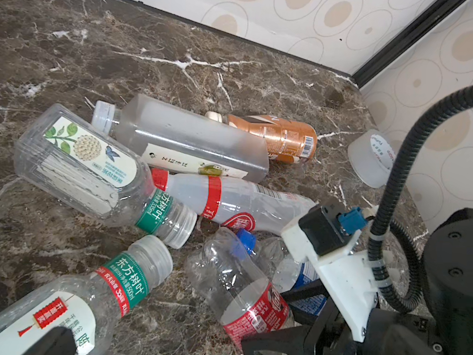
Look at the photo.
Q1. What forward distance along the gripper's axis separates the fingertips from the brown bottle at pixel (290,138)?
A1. approx. 13.4in

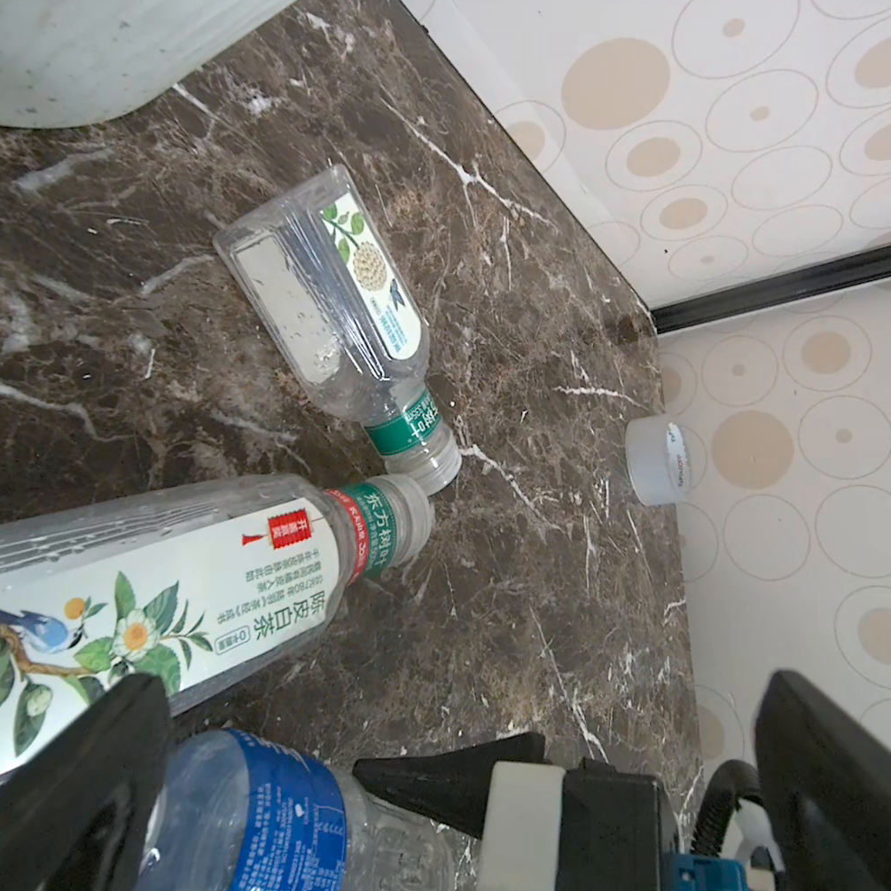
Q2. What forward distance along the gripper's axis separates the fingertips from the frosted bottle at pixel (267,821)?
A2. approx. 1.8in

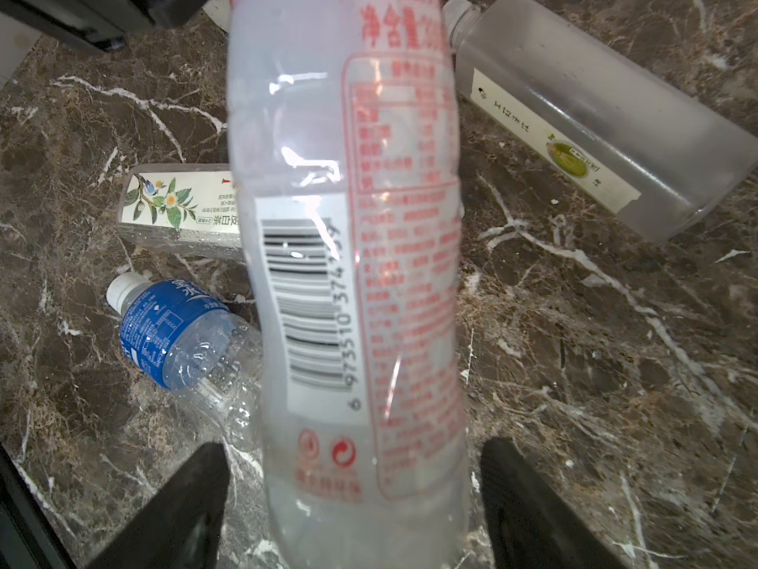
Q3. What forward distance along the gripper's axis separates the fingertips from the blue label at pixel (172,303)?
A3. approx. 5.9in

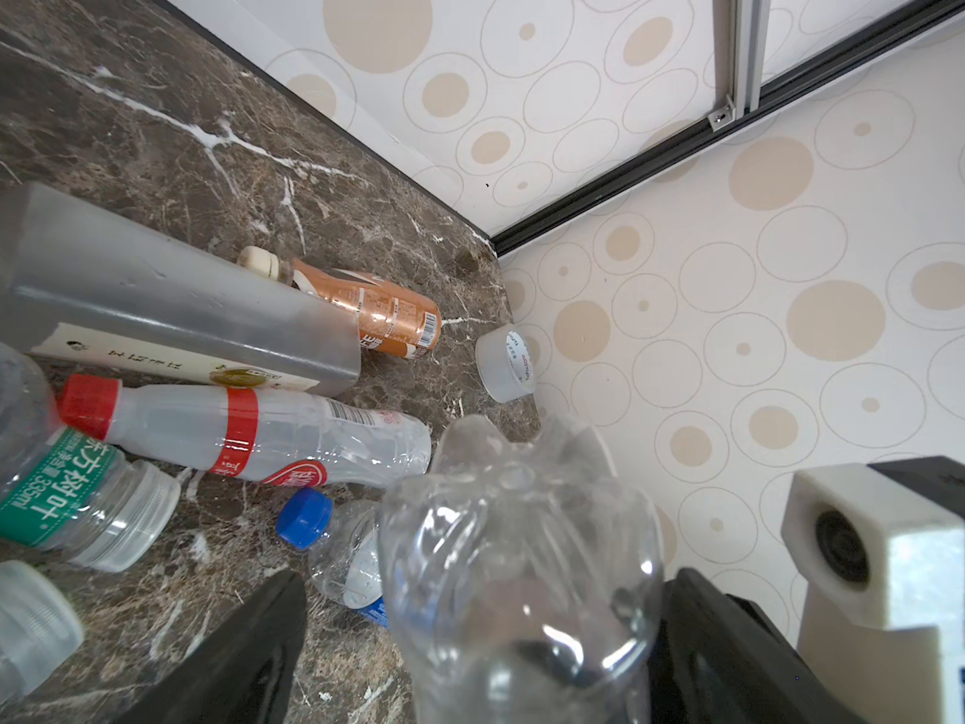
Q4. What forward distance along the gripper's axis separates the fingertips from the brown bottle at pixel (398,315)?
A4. approx. 10.3in

